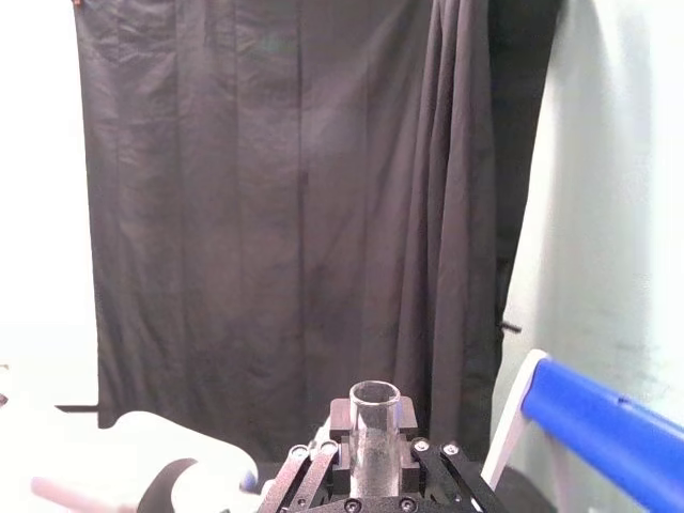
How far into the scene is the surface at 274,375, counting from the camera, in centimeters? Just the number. 125.8
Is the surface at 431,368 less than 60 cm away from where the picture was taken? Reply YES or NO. NO.
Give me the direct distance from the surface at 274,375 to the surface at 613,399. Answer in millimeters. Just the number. 1008
